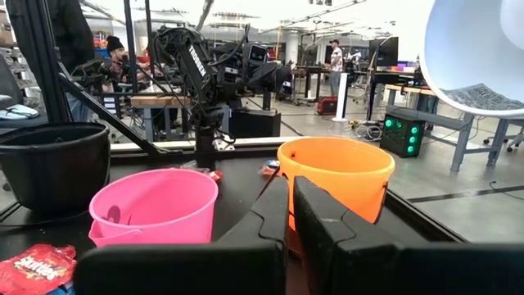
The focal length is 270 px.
Relative to the gripper's fingertips, the red candy at column 37, row 270 is positioned 275 millimetres left, 191 millimetres down and 141 millimetres forward.
